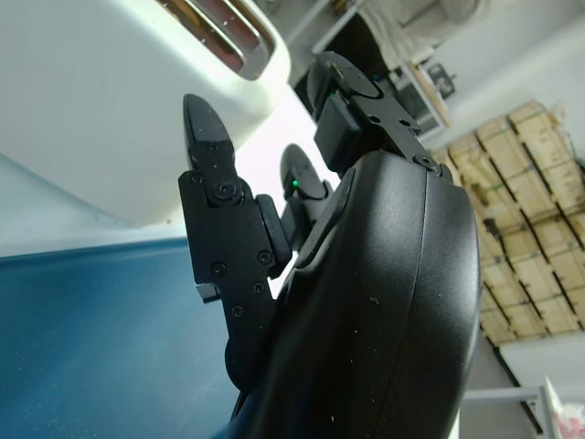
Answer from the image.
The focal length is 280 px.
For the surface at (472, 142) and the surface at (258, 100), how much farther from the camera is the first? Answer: Approximately 2.58 metres.
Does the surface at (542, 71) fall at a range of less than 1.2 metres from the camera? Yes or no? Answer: No.
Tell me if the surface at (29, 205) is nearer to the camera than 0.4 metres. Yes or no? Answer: Yes.
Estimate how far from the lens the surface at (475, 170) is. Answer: Approximately 2.75 metres.
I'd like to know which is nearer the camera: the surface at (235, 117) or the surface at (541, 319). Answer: The surface at (235, 117).
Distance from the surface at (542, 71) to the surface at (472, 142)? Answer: Approximately 0.91 metres.
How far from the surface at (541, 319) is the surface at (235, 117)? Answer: Approximately 3.74 metres.
